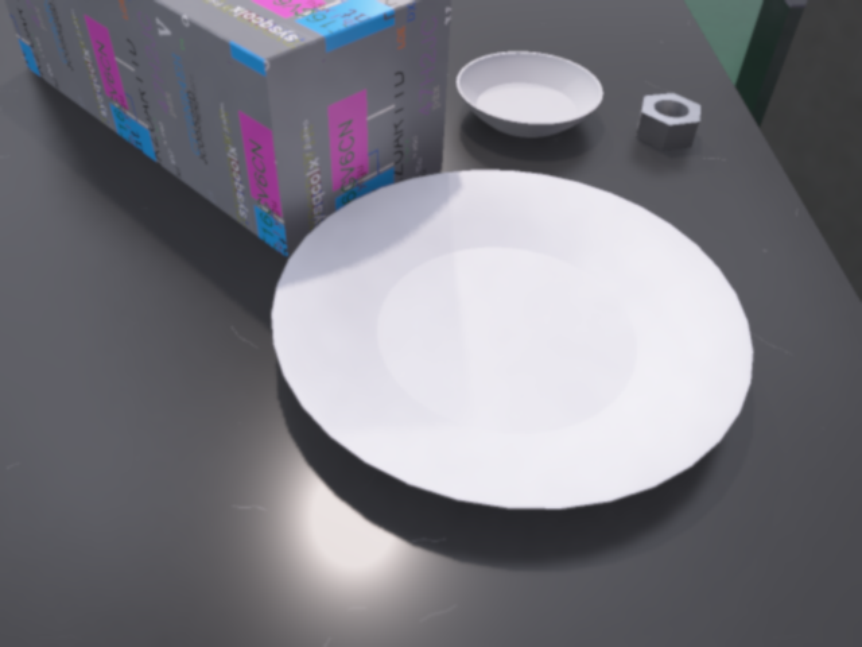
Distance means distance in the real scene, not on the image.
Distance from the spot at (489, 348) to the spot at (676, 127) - 199 millimetres
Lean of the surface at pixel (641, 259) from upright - 69°
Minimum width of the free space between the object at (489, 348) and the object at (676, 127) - 83 millimetres
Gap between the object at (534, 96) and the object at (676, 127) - 24 millimetres
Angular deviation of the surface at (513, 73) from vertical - 44°
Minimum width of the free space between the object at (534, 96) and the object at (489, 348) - 49 millimetres
